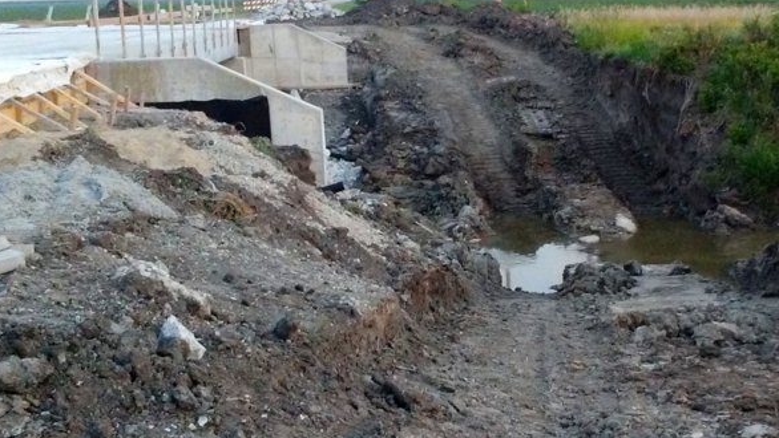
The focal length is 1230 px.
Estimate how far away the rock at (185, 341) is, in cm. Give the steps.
Endpoints: (161, 323), (201, 360)
True size ≈ 30.9 cm
Apparent size = √((201 - 161)² + (360 - 323)²) = 54 px
Distance from the camera = focal length · true size / apparent size = 1230 · 30.9 / 54 = 703.8 cm
